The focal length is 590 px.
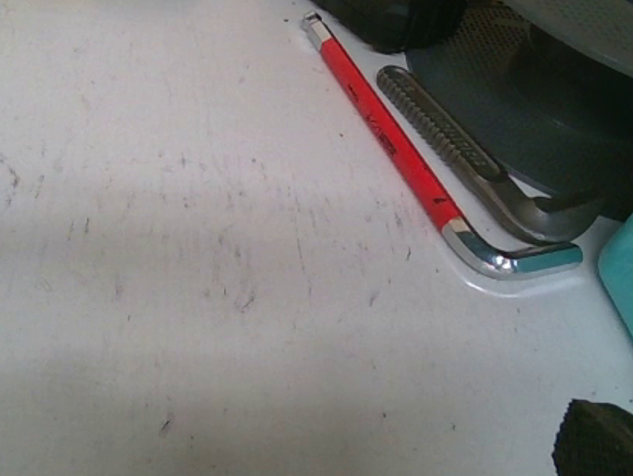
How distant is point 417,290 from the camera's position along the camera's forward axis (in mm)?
224

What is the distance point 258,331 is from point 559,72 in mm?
207

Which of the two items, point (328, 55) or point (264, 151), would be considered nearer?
point (264, 151)

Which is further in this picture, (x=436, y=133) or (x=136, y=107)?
(x=436, y=133)

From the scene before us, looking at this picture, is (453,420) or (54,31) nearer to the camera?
(453,420)

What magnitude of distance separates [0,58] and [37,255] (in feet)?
0.38

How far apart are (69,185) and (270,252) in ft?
0.26

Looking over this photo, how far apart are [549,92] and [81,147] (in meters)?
0.22

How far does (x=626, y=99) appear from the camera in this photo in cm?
28.9

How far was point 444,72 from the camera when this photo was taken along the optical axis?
308 millimetres

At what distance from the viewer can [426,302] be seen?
0.724 ft

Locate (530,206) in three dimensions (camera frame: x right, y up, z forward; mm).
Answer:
(86, 13, 250)

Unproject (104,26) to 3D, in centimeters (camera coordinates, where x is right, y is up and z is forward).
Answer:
(-10.6, 10.5, 28.5)

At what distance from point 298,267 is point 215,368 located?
52 millimetres

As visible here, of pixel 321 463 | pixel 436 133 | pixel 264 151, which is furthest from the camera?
pixel 436 133

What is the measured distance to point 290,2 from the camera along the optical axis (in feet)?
1.14

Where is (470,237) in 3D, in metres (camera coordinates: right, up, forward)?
(0.059, 0.000, 0.238)

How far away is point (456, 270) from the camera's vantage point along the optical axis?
0.24 meters

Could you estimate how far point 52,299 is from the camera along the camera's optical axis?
0.18m

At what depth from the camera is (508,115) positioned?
11.46 inches

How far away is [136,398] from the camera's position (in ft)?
0.55

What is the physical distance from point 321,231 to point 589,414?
5.81 inches

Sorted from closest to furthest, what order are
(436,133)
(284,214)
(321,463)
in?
(321,463)
(284,214)
(436,133)
